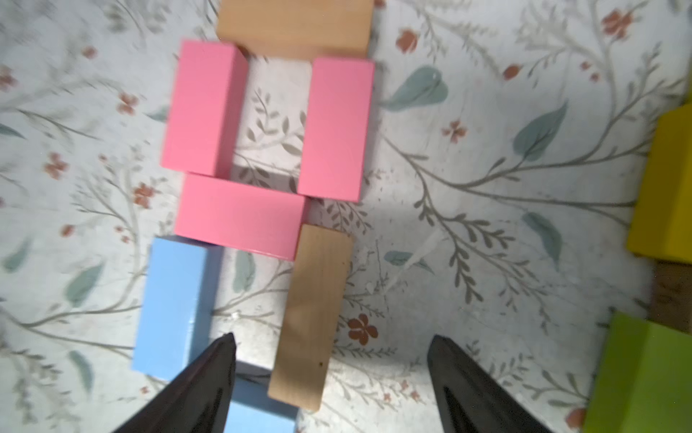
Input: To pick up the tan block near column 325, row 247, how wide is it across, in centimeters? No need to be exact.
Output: Around 2 centimetres
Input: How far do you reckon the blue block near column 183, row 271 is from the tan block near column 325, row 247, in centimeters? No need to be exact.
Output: Around 7 centimetres
